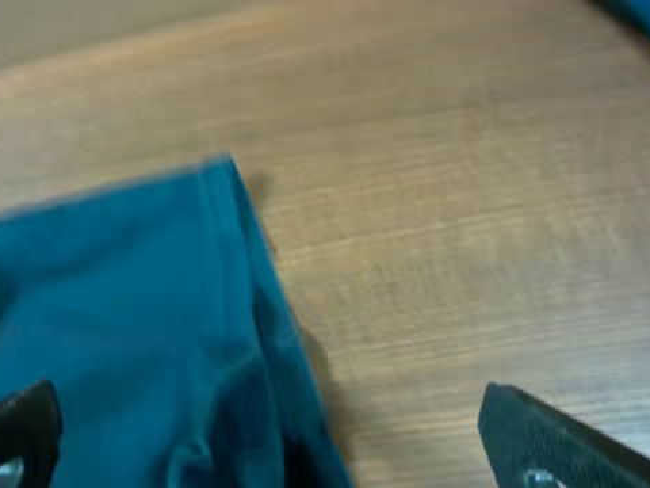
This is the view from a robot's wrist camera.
Straight-line range from the fingertips to the cloth at <104, 292>: 129 mm.
